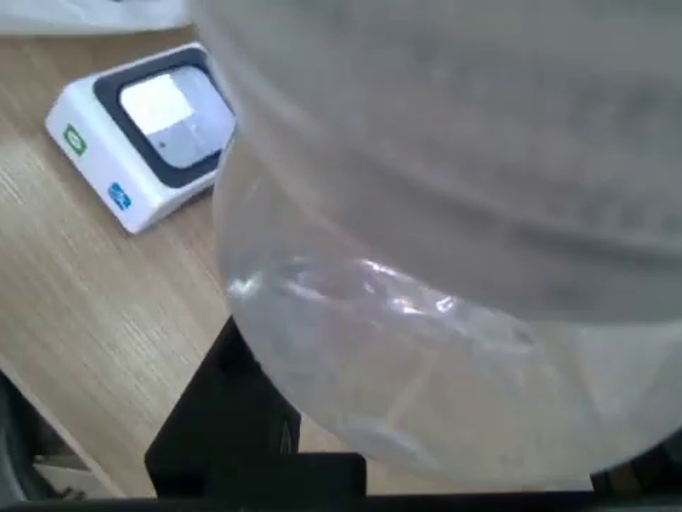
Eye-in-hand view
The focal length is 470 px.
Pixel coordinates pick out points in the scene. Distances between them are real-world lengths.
Find the distance between pixel (135, 417) and pixel (29, 279).
110 mm
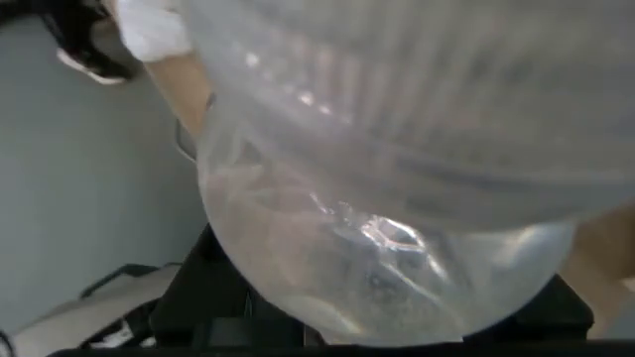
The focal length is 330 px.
Find the distance between pixel (612, 255) and pixel (199, 92).
633 mm
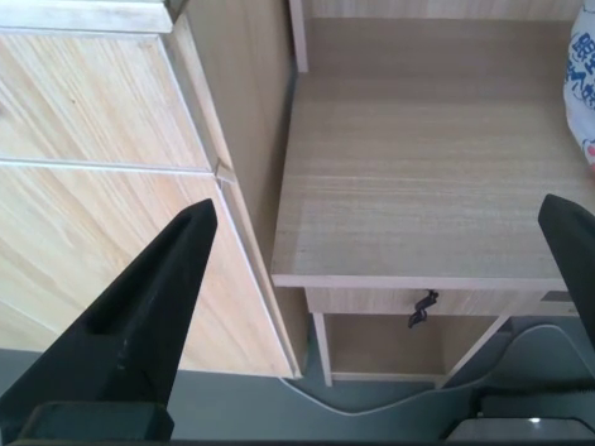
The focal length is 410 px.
Find the distance between pixel (531, 163) and pixel (488, 153).
52 mm
